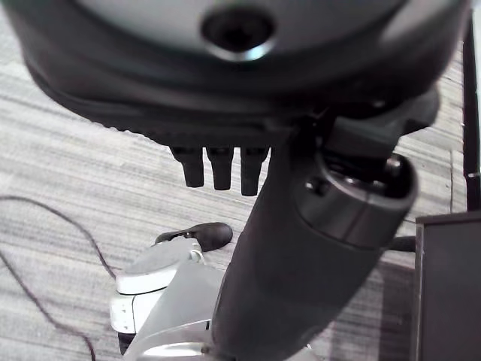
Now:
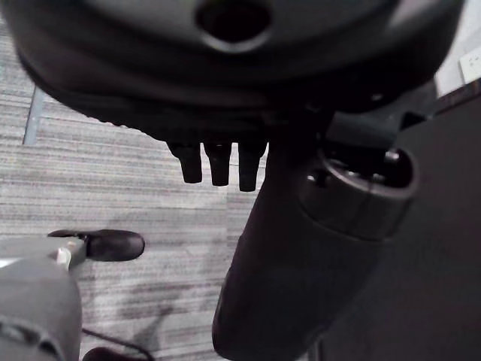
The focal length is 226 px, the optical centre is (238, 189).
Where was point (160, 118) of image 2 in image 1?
on the gripper
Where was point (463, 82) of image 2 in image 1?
hidden
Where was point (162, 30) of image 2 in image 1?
on the gripper
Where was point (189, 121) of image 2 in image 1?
on the gripper
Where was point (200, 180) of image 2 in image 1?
on the gripper
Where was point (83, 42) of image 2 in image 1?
on the gripper
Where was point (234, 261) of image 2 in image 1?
on the gripper
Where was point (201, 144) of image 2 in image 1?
on the gripper
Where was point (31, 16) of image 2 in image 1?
on the gripper
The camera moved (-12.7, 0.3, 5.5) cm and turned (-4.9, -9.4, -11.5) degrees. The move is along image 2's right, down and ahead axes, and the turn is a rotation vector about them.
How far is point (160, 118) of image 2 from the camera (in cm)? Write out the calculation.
In image 1: it moves with the camera, so can't triangulate
Estimated depth ~ 5.5 cm
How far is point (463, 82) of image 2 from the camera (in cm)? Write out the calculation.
In image 1: hidden, so can't triangulate
Estimated depth ~ 54.3 cm
